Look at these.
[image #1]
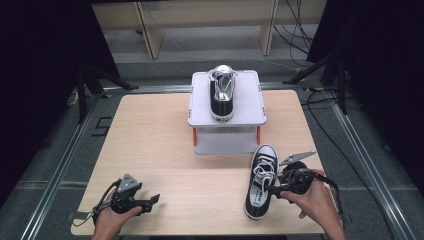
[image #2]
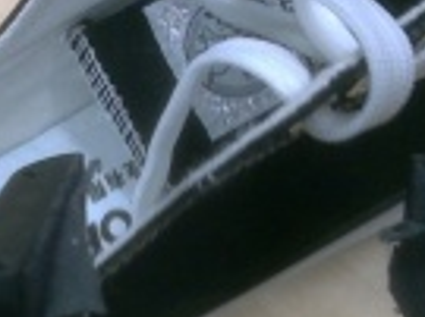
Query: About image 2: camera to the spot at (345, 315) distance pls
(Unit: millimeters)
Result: 182mm
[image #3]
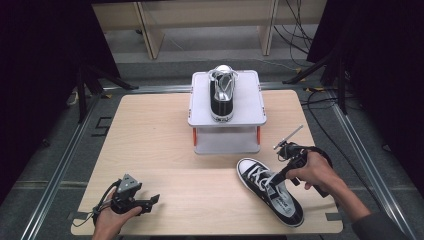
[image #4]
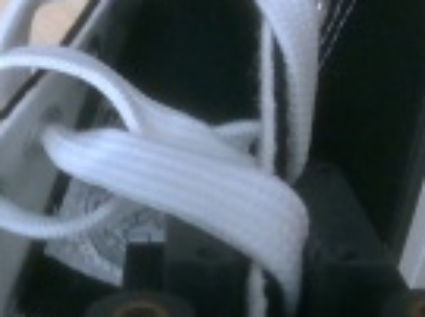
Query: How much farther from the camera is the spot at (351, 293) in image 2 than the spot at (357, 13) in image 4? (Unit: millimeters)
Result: 72mm
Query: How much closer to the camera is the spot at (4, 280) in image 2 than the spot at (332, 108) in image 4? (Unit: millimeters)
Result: 49mm
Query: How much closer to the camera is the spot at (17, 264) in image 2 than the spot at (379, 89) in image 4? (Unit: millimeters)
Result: 41mm
